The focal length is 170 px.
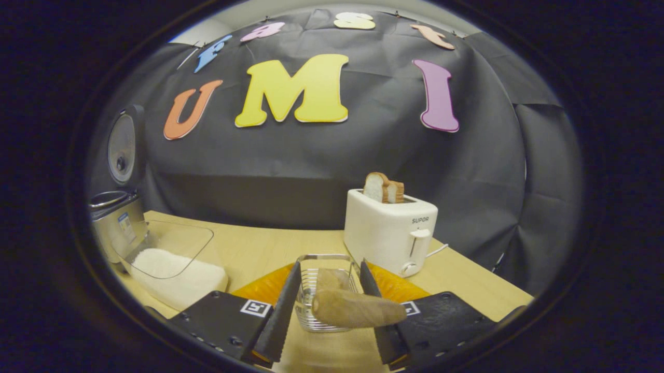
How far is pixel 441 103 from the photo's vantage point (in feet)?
1.11

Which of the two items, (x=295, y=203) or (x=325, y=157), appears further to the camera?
(x=295, y=203)

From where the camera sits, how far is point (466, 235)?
1.509 feet

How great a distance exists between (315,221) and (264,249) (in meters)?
0.18

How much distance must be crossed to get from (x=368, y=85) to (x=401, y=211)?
0.40 m

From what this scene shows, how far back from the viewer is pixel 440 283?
0.793ft

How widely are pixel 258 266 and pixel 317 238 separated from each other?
19.4 cm

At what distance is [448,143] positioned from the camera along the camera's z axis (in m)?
0.39

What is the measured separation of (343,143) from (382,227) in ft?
0.89

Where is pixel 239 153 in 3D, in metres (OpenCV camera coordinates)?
(-0.260, -0.161, 0.434)

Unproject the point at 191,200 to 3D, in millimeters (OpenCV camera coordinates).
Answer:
(-510, -5, 484)

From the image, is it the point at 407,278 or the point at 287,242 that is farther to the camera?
the point at 287,242

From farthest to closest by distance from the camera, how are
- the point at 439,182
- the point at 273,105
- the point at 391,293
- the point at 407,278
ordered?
the point at 439,182
the point at 273,105
the point at 407,278
the point at 391,293

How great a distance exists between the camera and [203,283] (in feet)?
0.60

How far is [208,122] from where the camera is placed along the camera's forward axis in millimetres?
417

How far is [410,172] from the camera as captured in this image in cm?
42.9

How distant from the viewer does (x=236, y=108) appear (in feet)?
1.34

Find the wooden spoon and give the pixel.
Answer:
[353, 306]
